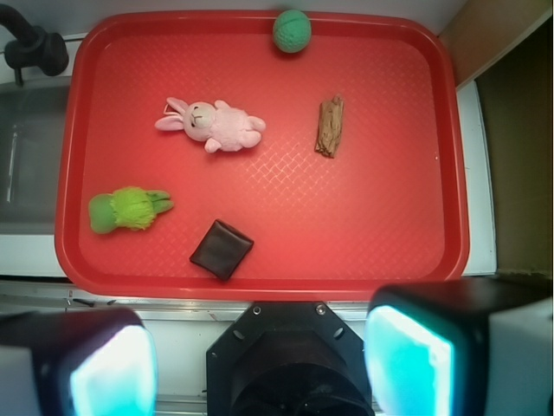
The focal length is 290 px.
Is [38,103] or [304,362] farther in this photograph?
[38,103]

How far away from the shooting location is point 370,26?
299 millimetres

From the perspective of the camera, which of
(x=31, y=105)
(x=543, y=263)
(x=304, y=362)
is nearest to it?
(x=304, y=362)

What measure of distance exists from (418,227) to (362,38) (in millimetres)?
216

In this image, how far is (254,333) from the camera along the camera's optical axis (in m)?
0.267

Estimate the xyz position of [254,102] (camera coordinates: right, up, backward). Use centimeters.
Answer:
(-0.9, 11.5, -29.9)

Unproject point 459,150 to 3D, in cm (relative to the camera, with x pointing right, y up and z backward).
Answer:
(20.5, 6.5, -28.7)

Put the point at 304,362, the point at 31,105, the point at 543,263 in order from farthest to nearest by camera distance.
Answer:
the point at 31,105 → the point at 543,263 → the point at 304,362

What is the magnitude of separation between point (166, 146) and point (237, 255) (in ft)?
0.444

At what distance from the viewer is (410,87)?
0.994 ft

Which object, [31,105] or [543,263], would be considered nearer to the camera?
[543,263]

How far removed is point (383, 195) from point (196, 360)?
0.253m

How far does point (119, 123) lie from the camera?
29.7 centimetres

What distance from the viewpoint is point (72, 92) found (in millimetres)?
291

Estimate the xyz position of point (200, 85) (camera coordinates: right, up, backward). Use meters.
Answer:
(-0.067, 0.135, -0.300)

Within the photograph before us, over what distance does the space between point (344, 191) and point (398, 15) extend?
0.211m

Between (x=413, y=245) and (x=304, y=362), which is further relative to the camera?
(x=413, y=245)

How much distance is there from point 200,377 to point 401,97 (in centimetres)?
35.9

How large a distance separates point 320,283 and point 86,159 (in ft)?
0.901

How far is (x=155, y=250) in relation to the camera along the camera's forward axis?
0.931 feet

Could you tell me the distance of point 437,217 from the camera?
0.292 m

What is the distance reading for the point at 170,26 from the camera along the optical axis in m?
0.300

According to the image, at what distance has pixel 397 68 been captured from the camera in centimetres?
30.5
